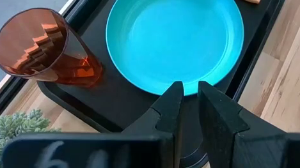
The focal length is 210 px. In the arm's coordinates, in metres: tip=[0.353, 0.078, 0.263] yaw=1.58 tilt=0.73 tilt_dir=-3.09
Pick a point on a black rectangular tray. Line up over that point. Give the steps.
Black rectangular tray: at (268, 9)
Where the gripper would land: (186, 123)
Gap right in the image: about 0.174 m
Gap up in the image: about 0.224 m
Image right, in the arm's axes = (cos(yaw), sin(yaw)) = (cos(1.58), sin(1.58)) = (-0.009, 1.000)
Image up, in the arm's axes = (-sin(yaw), cos(yaw)) = (-1.000, -0.009)
Move = gap right * image right + gap up * image up = 0.174 * (-0.009, 1.000) + 0.224 * (-1.000, -0.009) = (-0.226, 0.172) m
Target = tip + move = (0.353, 0.078) + (-0.226, 0.172) = (0.127, 0.250) m
Length of the move = sqrt((-0.226)^2 + 0.172^2) = 0.284 m
Lined up already (within 0.02 m)? 0.284 >= 0.02, so no
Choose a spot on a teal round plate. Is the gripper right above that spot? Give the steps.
Teal round plate: at (175, 34)
Where the gripper would land: (186, 123)
Gap right in the image: about -0.018 m
Gap up in the image: about 0.167 m
Image right, in the arm's axes = (cos(yaw), sin(yaw)) = (cos(1.58), sin(1.58)) = (-0.009, 1.000)
Image up, in the arm's axes = (-sin(yaw), cos(yaw)) = (-1.000, -0.009)
Move = gap right * image right + gap up * image up = -0.018 * (-0.009, 1.000) + 0.167 * (-1.000, -0.009) = (-0.167, -0.020) m
Target = tip + move = (0.353, 0.078) + (-0.167, -0.020) = (0.186, 0.058) m
Length of the move = sqrt((-0.167)^2 + (-0.020)^2) = 0.168 m
Lined up (within 0.02 m)? 0.168 >= 0.02, so no
